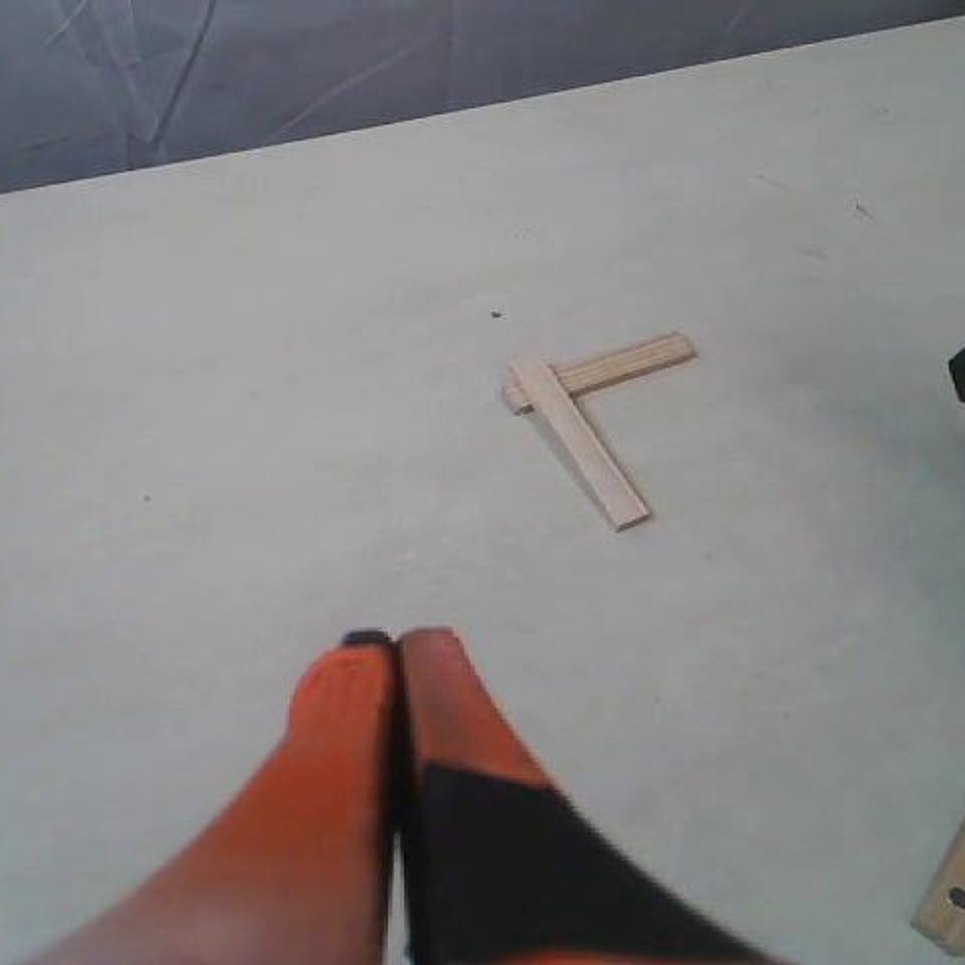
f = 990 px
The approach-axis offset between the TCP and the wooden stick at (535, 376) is 41.4 centimetres.
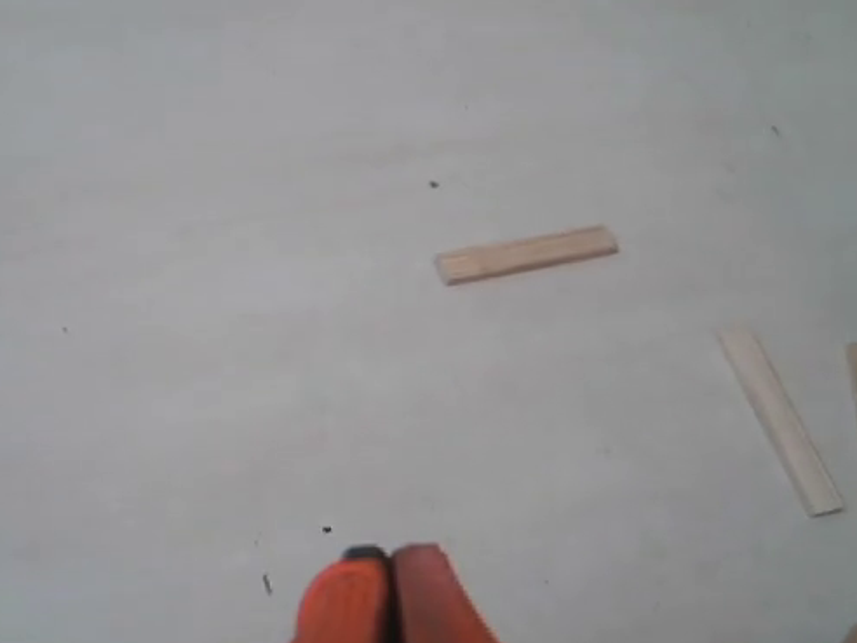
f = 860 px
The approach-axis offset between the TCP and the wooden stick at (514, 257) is 37.8 centimetres.
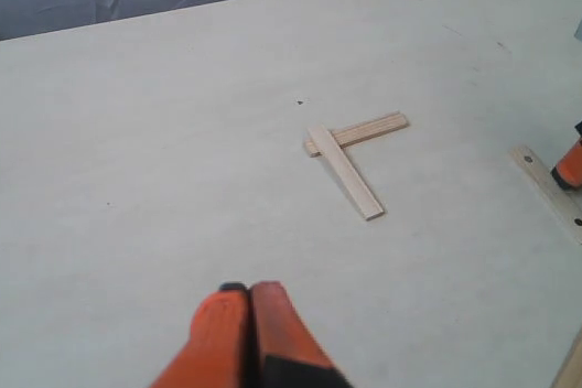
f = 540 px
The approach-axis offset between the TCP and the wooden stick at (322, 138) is 41.4 centimetres.
